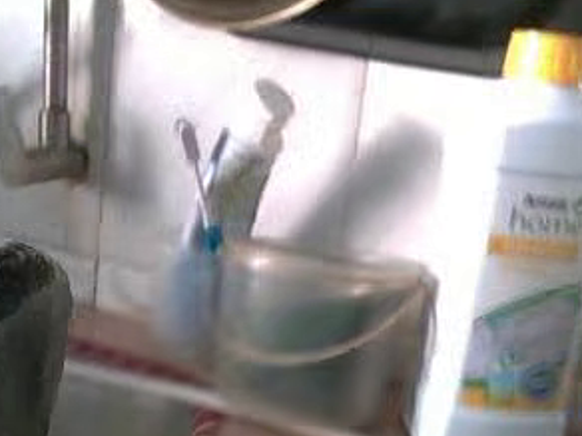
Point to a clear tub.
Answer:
(307,335)

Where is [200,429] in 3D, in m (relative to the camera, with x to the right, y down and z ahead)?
(-0.051, 0.119, 0.444)

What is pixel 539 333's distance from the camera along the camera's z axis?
1.340 feet

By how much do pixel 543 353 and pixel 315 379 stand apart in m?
0.12

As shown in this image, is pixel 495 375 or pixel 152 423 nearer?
pixel 495 375

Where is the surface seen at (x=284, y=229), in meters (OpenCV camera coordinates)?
(-0.005, 0.009, 0.546)

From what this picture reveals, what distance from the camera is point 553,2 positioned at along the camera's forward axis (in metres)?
0.43

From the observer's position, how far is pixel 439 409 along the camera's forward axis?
1.382ft

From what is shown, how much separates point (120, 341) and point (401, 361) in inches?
8.13

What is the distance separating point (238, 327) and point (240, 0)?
7.71 inches

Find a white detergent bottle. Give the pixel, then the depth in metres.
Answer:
(527,275), 0.400 metres

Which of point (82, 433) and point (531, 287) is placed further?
point (82, 433)

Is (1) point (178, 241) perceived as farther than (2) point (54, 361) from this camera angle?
Yes

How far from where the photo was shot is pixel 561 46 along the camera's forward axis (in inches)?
15.76

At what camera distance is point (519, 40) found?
1.366 feet

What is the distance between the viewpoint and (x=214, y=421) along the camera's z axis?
44.9cm

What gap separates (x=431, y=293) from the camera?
0.44 m

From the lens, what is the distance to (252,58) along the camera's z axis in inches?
21.25

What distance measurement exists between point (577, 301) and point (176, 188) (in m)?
0.29
